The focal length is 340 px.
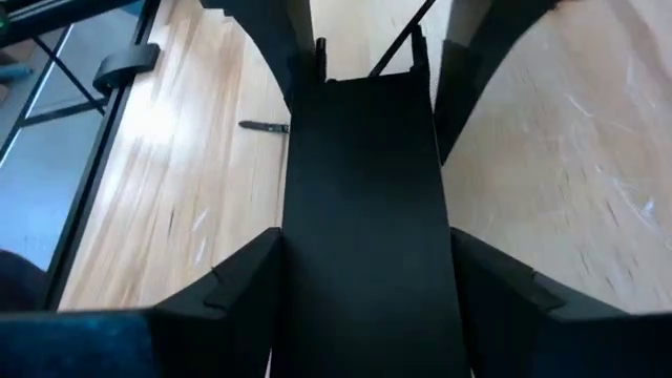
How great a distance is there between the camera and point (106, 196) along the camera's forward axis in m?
0.223

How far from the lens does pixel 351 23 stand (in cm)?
23.3

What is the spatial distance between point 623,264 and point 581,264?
0.043ft

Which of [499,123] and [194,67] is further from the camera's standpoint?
[194,67]

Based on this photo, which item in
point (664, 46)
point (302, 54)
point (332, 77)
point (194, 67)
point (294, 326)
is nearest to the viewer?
point (294, 326)

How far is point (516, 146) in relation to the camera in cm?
15.4

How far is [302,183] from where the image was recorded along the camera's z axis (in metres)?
0.106

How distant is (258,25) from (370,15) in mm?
143

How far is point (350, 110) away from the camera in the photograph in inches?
4.56

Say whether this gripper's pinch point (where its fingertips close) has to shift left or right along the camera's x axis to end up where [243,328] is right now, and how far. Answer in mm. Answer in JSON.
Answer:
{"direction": "left", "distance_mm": 28}

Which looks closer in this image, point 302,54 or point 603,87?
point 302,54

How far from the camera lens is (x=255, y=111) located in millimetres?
219

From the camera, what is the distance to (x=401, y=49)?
0.205 meters

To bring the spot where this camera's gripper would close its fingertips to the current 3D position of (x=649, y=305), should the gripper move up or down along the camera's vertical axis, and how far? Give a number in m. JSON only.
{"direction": "down", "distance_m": 0.021}

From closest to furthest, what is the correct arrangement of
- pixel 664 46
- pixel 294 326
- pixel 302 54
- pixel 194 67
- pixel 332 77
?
1. pixel 294 326
2. pixel 302 54
3. pixel 664 46
4. pixel 332 77
5. pixel 194 67

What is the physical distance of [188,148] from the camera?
0.730 ft

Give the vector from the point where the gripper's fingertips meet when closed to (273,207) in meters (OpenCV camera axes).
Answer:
(-0.042, -0.008, 0.071)

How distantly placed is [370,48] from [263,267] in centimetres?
17.9

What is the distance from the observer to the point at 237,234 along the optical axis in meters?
0.178

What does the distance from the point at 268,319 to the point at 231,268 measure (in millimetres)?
17

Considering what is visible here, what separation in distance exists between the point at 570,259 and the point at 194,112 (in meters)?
0.232

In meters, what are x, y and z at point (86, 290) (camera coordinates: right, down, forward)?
(-0.139, 0.058, 0.189)

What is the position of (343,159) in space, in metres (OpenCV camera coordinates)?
(0.003, -0.009, 0.108)

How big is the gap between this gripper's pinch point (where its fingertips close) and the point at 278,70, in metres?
0.071

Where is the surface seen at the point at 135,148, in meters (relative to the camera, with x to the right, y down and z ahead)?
(-0.140, -0.028, 0.239)

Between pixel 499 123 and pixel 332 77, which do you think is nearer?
pixel 499 123

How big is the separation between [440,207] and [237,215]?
122 mm
